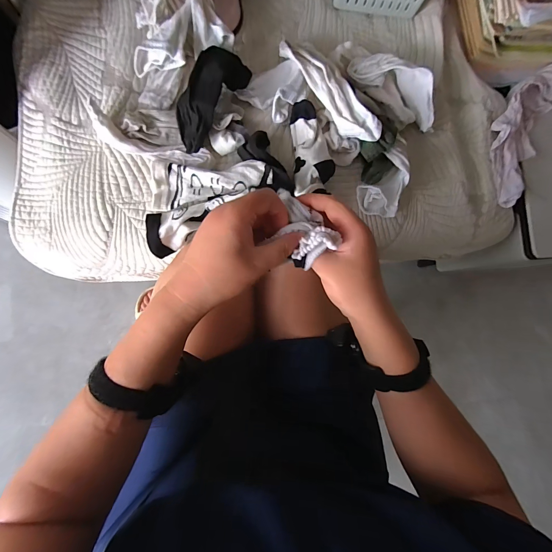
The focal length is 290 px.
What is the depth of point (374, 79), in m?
0.44
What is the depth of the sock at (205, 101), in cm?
42.3
